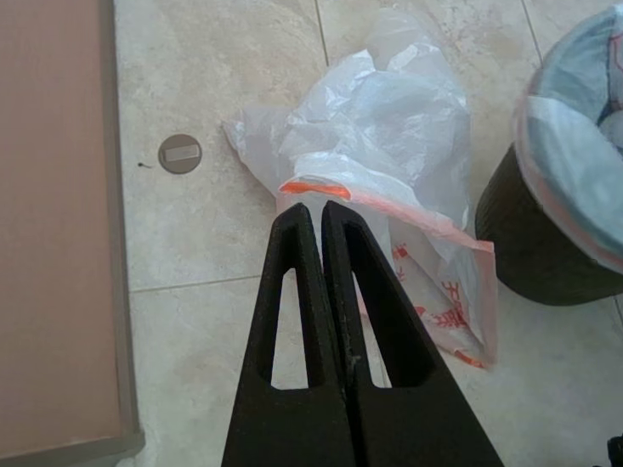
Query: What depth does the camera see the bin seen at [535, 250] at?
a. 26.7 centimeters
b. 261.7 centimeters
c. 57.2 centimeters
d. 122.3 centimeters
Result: c
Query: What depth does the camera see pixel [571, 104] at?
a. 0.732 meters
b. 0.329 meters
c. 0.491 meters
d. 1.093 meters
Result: c
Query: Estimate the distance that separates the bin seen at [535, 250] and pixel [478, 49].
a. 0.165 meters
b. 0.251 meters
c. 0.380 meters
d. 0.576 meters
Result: c
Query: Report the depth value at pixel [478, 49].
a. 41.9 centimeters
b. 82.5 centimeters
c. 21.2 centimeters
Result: b
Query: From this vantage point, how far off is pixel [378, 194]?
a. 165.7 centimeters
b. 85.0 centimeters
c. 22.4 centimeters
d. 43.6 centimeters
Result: d
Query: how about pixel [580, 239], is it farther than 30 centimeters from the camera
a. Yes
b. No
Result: a
